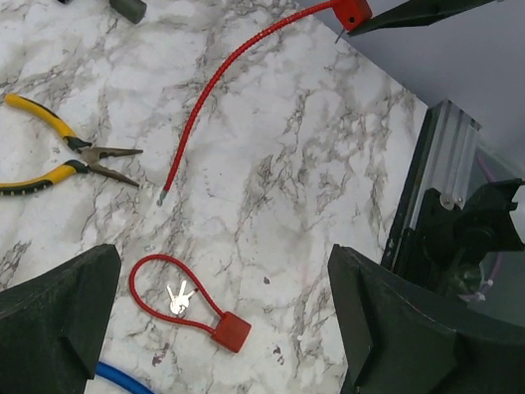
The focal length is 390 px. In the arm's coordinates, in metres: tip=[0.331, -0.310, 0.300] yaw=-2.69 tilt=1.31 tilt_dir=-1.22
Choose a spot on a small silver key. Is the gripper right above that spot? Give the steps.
Small silver key: pixel (179, 303)
Spot straight below the gripper: (132, 333)
Gap right in the image: about 0.045 m
Gap up in the image: about 0.031 m
Image right, in the arm's axes = (cos(yaw), sin(yaw)) = (cos(-2.69), sin(-2.69)) = (-0.900, -0.436)
Image up, in the arm's axes = (-sin(yaw), cos(yaw)) = (0.436, -0.900)
Move = gap right * image right + gap up * image up = 0.045 * (-0.900, -0.436) + 0.031 * (0.436, -0.900) = (-0.027, -0.048) m
Goal = tip + move = (0.331, -0.310) + (-0.027, -0.048) = (0.304, -0.358) m
Length of the move = sqrt((-0.027)^2 + (-0.048)^2) = 0.055 m
Lined up (within 0.02 m)? 0.055 >= 0.02, so no
